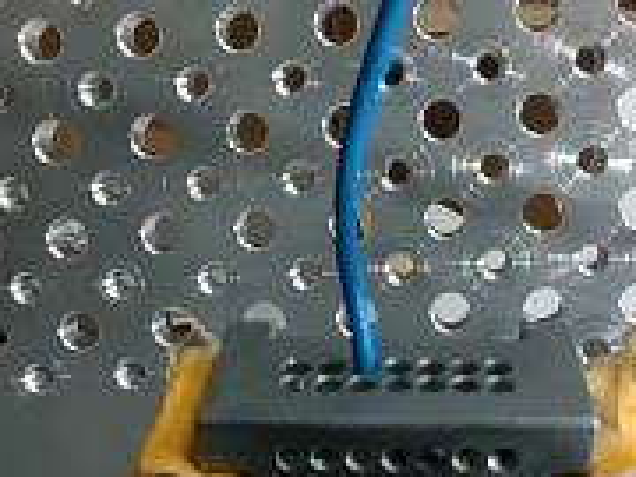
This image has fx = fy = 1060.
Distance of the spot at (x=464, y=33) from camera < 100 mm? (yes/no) No.
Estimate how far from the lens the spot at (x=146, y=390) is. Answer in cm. 23.2
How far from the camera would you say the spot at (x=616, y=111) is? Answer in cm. 21.4
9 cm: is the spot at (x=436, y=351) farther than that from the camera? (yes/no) Yes.
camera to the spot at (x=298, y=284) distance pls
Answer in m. 0.226
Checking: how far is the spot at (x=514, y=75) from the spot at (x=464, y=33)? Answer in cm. 1.3
